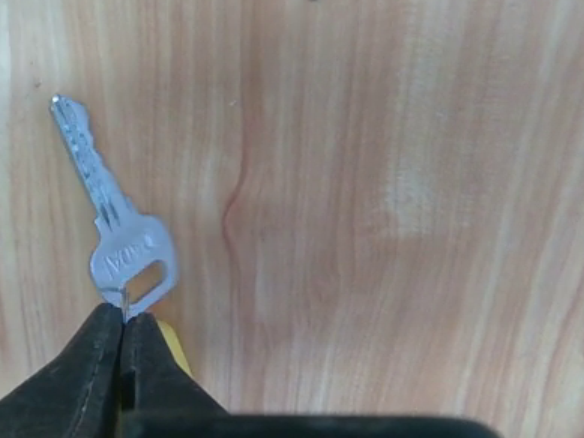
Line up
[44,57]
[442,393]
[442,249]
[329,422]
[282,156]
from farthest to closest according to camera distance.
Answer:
[442,393] > [442,249] > [282,156] > [44,57] > [329,422]

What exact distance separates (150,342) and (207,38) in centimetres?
6.7

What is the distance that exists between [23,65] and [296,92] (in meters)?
0.06

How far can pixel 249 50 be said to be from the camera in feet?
0.47

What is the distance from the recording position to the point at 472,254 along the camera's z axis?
0.607ft

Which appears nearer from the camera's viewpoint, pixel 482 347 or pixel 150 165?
pixel 150 165

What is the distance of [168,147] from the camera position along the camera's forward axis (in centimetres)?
14.9

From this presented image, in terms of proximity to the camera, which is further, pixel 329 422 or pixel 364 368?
pixel 364 368

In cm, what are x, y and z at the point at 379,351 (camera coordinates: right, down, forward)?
(2.4, 3.8, 19.3)

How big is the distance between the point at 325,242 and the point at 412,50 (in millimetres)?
50

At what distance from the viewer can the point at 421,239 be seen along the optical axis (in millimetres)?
179

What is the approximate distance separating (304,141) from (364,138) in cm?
1.5

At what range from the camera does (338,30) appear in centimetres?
14.8

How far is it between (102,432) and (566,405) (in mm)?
180

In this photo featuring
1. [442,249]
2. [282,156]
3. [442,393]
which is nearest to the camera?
[282,156]

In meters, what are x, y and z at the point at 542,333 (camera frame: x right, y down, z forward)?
(0.071, 0.034, 0.204)

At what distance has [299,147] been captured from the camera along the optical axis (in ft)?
0.52

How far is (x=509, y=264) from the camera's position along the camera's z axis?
18.9 cm

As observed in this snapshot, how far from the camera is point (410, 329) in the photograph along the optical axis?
19.2 centimetres

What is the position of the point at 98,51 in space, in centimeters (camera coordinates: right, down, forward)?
(-4.2, -3.6, 13.5)

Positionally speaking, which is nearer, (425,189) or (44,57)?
(44,57)

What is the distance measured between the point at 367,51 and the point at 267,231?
0.158ft

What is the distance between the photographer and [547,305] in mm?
200
